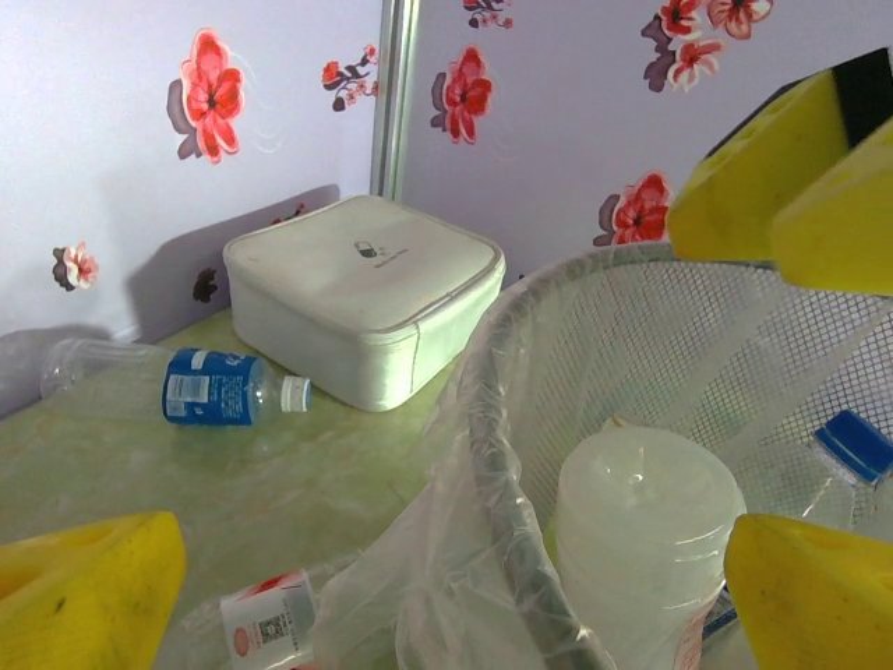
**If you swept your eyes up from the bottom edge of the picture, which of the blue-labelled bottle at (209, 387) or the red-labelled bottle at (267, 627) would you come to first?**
The red-labelled bottle.

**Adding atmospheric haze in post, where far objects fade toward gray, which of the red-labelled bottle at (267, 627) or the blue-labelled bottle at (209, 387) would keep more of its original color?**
The red-labelled bottle.

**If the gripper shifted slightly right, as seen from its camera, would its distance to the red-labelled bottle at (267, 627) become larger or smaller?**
Larger.

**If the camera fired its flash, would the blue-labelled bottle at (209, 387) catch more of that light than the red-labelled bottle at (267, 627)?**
No.

